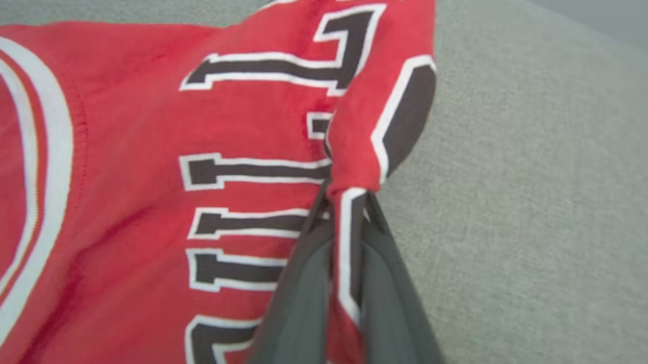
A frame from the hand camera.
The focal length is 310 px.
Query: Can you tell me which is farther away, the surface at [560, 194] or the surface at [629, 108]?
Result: the surface at [629, 108]
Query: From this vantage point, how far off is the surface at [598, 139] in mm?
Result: 191 millimetres
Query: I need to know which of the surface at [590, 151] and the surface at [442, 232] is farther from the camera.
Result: the surface at [590, 151]
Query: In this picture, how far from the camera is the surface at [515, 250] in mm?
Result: 158 millimetres
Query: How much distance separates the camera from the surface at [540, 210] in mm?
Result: 167 millimetres
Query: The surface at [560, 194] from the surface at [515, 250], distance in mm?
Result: 50 millimetres
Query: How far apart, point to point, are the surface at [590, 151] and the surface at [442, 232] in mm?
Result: 125 millimetres
